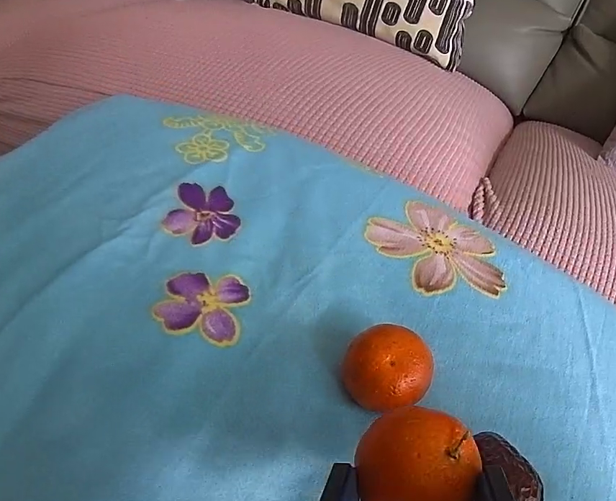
Ranking pixel x=111, y=495 and pixel x=534, y=437 by depth, the farther comes out as pixel x=534, y=437.
Ranking pixel x=285, y=38 and pixel x=88, y=217 by depth, the farther comes out as pixel x=285, y=38.
Ranking pixel x=324, y=8 and pixel x=517, y=305 by depth, the farther comes out as pixel x=324, y=8.
Pixel x=421, y=154 is at a depth of 15.4 inches.
